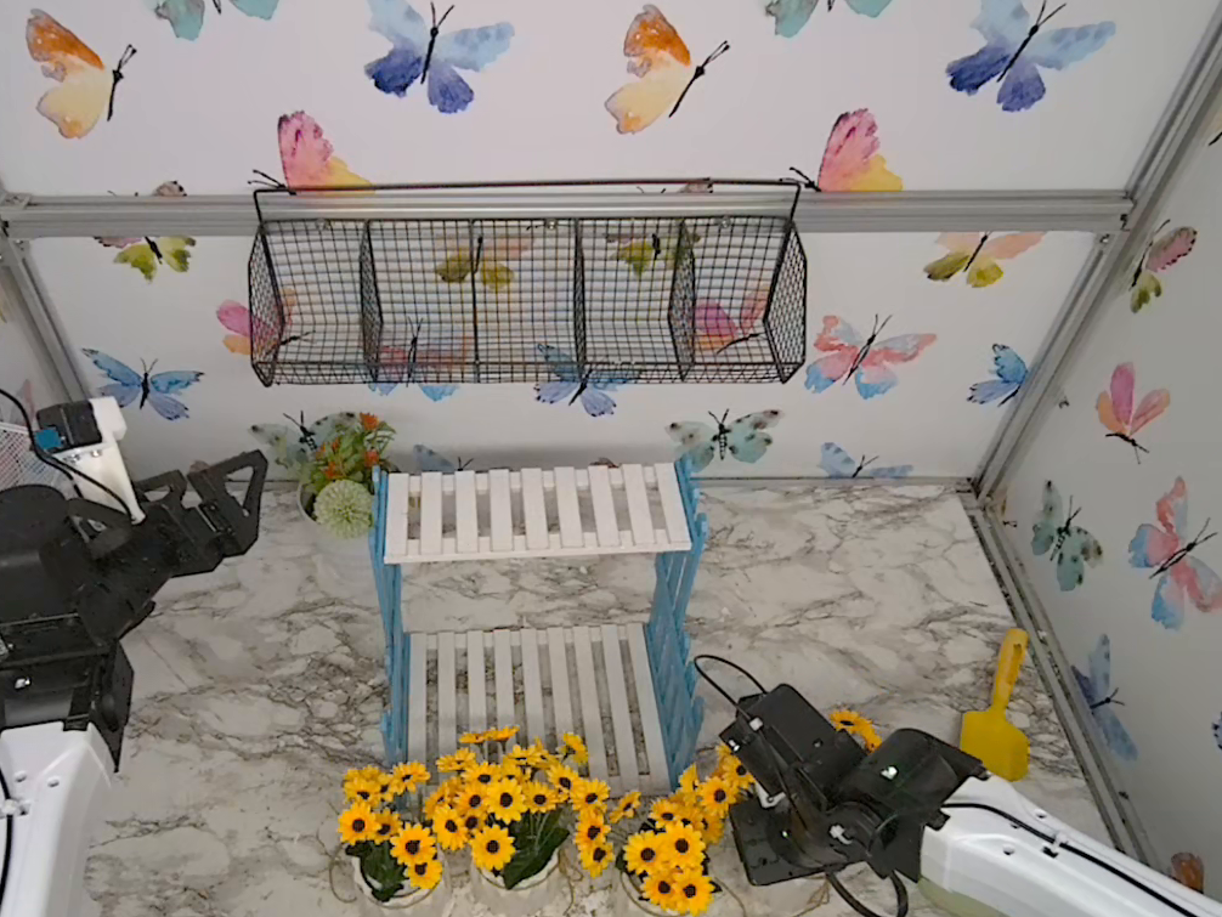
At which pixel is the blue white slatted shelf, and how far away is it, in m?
(559, 605), 1.114 m
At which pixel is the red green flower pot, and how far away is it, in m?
(335, 497), 0.993 m
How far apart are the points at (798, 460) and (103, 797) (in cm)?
100.0
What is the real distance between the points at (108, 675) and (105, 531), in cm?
13.0
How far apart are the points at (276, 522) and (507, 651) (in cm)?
37.2
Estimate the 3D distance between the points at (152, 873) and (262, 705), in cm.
20.7
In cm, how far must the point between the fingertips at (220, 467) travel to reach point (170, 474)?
4.7
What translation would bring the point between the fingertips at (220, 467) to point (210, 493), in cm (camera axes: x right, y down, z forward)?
2.2, 2.9, -9.1
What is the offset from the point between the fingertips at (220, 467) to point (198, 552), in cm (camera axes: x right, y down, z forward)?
1.0, 7.0, -8.3
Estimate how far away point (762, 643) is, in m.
1.074
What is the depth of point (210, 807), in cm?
94.3
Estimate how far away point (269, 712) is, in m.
1.015
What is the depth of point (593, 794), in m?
0.794
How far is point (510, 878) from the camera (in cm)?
81.5
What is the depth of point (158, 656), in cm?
106.1
